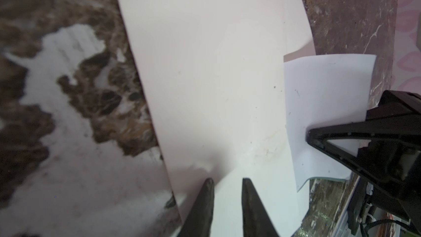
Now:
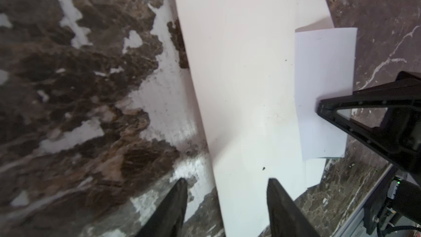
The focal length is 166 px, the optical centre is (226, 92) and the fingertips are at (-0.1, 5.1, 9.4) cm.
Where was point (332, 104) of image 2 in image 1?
[321, 134]
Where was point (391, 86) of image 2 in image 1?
[378, 113]
